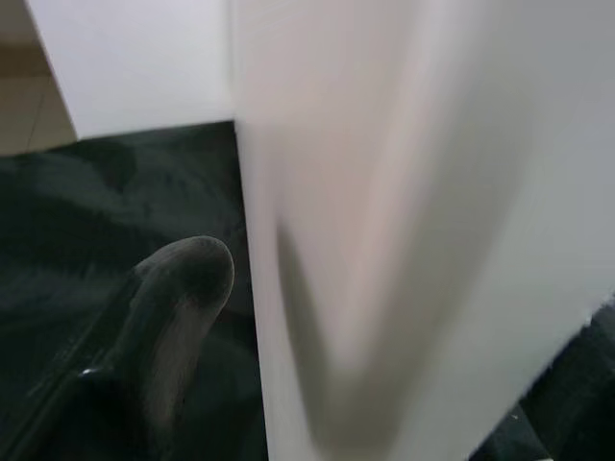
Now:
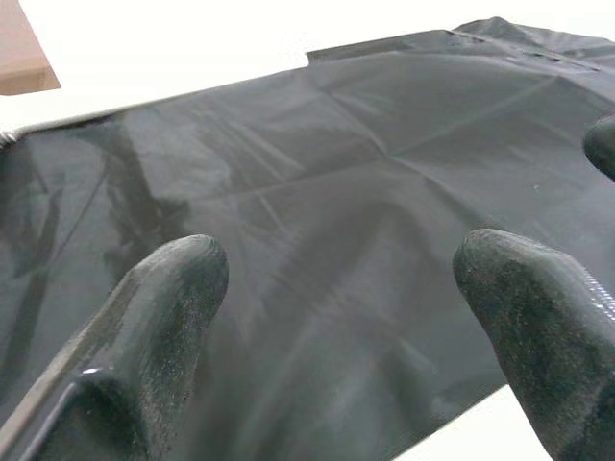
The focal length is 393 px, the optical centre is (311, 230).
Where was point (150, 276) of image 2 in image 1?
on the gripper
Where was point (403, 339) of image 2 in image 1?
out of view
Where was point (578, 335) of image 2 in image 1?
on the gripper
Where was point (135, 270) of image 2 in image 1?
on the gripper
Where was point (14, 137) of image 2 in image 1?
out of view
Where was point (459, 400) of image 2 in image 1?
out of view
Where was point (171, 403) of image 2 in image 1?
on the gripper
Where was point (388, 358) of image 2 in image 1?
out of view
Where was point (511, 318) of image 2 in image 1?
on the gripper
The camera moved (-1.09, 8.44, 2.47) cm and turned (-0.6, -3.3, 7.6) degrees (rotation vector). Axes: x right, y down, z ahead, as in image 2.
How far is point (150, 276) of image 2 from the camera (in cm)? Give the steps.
Same point in image 1: it moves with the camera, so can't triangulate
Estimated depth ≈ 7.4 cm
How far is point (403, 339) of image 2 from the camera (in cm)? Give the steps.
Same point in image 1: out of view, so can't triangulate
Estimated depth ≈ 21.0 cm
